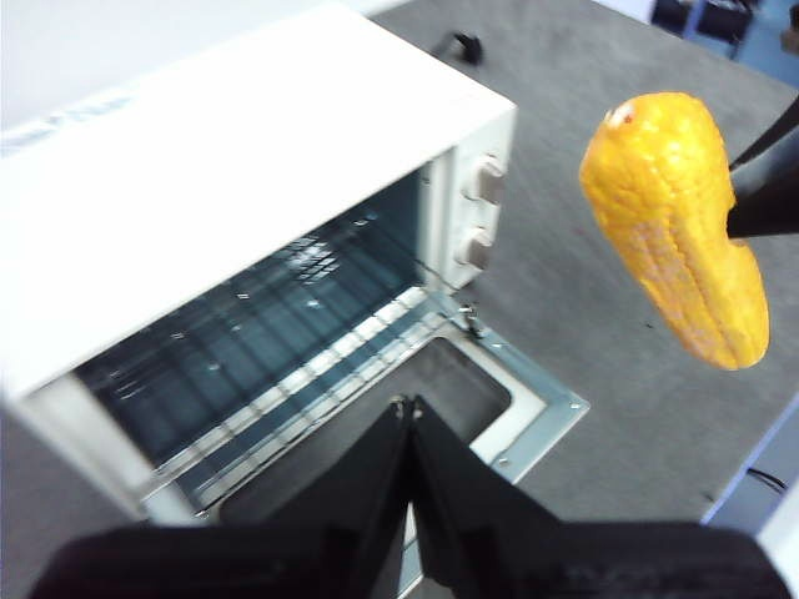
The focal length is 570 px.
<question>Find the left/right offset of the oven at (249, 211) relative to the tips of the gripper.
A: 9.6 centimetres left
B: 9.6 centimetres right</question>
<answer>A: 9.6 centimetres left</answer>
<question>Tell me whether the oven at (249, 211) is above or below the gripper axis in the wrist view, and how far. Measure in cm.</question>
<answer>0.3 centimetres up</answer>
<question>How far forward along the approach axis does the oven at (249, 211) sit relative to the gripper's fingertips?
A: 22.9 centimetres
B: 78.3 centimetres
C: 12.3 centimetres
D: 42.3 centimetres</question>
<answer>A: 22.9 centimetres</answer>
